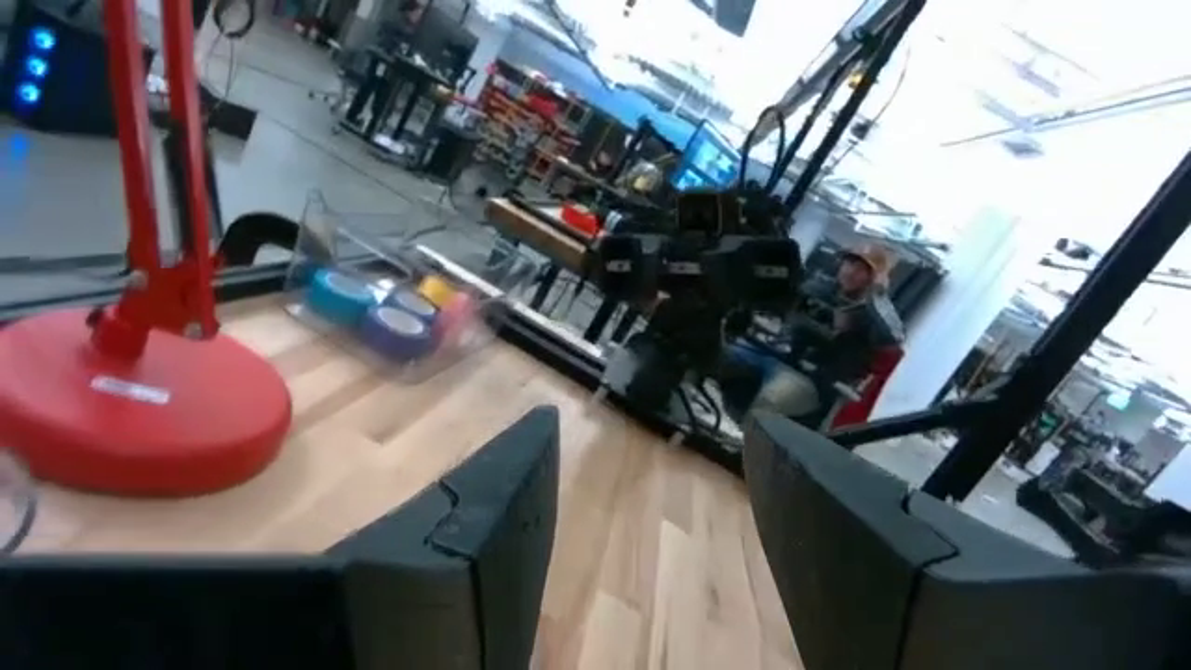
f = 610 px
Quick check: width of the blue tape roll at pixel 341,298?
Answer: Somewhere near 5.2 cm.
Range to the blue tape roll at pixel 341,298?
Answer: Approximately 56.2 cm.
